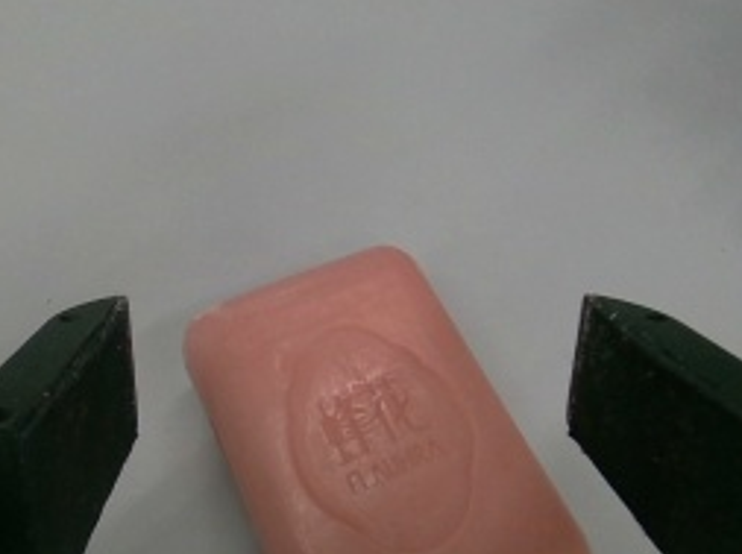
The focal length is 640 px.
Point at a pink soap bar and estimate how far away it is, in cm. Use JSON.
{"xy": [423, 543], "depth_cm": 10.5}
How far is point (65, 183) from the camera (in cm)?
17.4
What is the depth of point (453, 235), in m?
0.166
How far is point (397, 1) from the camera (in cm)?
21.3
